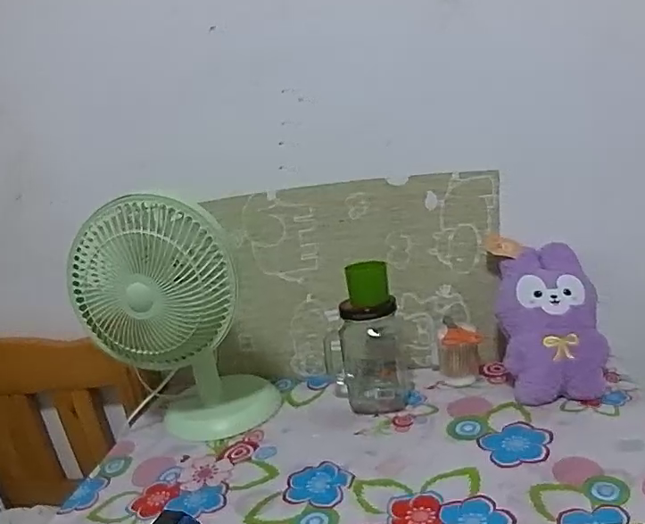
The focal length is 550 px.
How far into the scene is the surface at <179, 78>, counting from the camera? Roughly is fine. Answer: 77 centimetres
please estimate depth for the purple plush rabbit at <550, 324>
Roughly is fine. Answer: 63 centimetres
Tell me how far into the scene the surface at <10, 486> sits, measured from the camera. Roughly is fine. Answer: 97 centimetres
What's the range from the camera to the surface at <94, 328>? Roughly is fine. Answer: 64 centimetres
